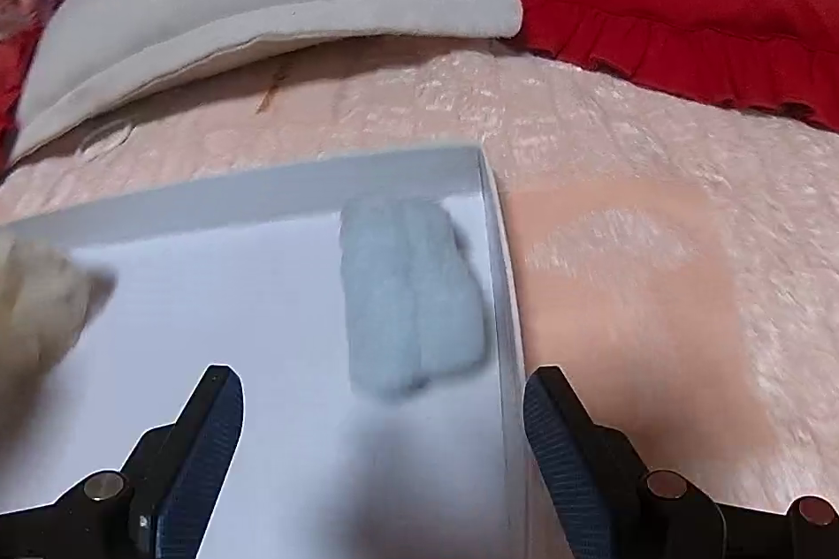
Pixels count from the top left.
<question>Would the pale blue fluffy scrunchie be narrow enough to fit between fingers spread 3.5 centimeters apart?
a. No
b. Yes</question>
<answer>a</answer>
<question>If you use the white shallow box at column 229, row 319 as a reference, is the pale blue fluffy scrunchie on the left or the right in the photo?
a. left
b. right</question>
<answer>b</answer>
